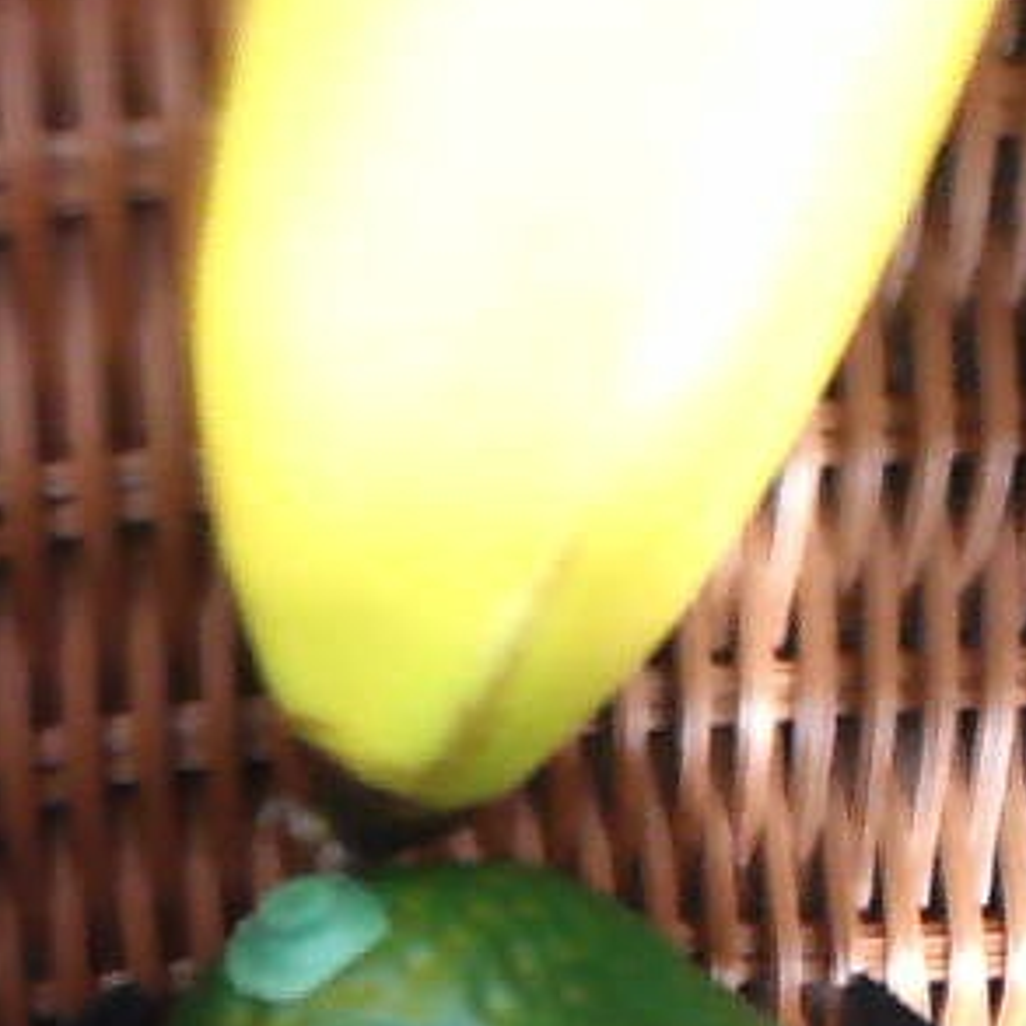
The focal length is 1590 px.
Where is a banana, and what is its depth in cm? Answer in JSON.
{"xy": [597, 82], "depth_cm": 7.6}
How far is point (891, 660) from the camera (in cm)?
12.9
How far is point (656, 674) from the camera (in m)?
0.126
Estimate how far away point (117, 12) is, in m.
0.107
